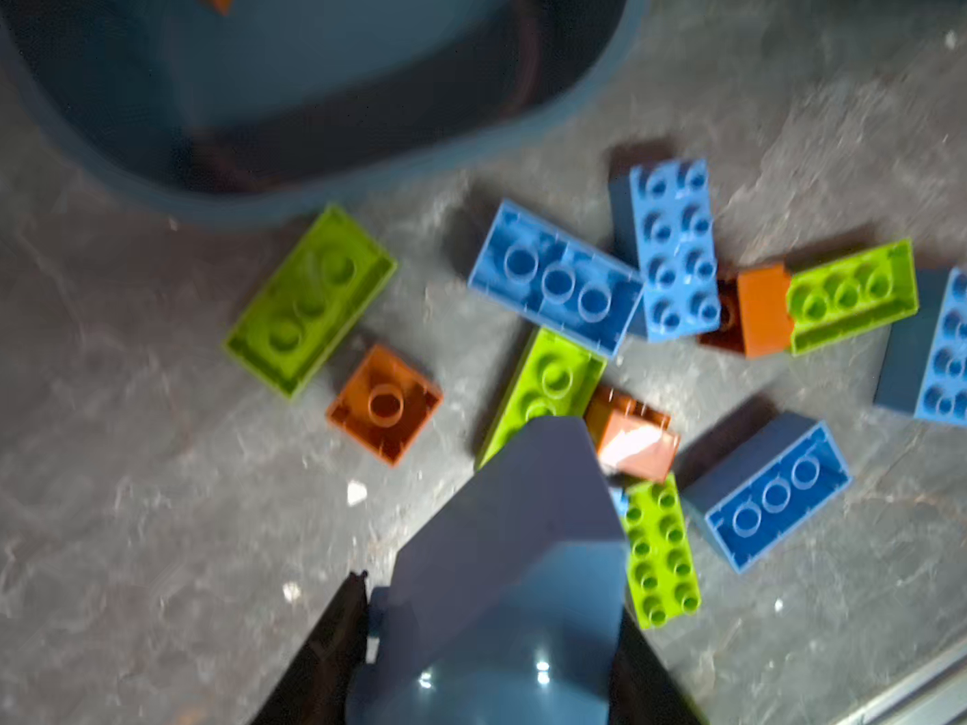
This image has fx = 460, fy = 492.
- Someone behind the camera is looking at the orange-brown brick at <634, 436>. Which way should they turn their head to see the small lime green lego at <310, 303>, right or left?
= left
- Which direction, right or left as seen by the camera, moves the small orange brick at <388, 402> horizontally farther from the green brick at <561, 371>?
= left
- If someone meant to list the orange-brown brick at <634, 436> and the small lime green lego at <310, 303> from left to right but mistakenly went right to left, which would they name first, the orange-brown brick at <634, 436> or the small lime green lego at <310, 303>?
= the orange-brown brick
- Which edge of the image, left or right, should be trimmed inward to remove the small orange brick at <388, 402> while keeping the green brick at <561, 371>?
= left
- If this photo were flipped upside down, would the orange-brown brick at <634, 436> appear below the small lime green lego at <310, 303>?
= no
